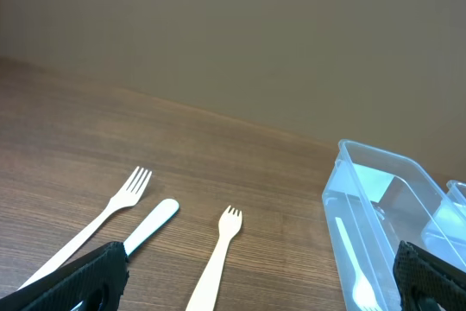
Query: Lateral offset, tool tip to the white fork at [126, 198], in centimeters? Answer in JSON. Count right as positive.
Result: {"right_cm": -15.9}
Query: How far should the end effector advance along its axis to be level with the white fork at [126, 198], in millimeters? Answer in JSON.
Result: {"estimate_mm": 203}
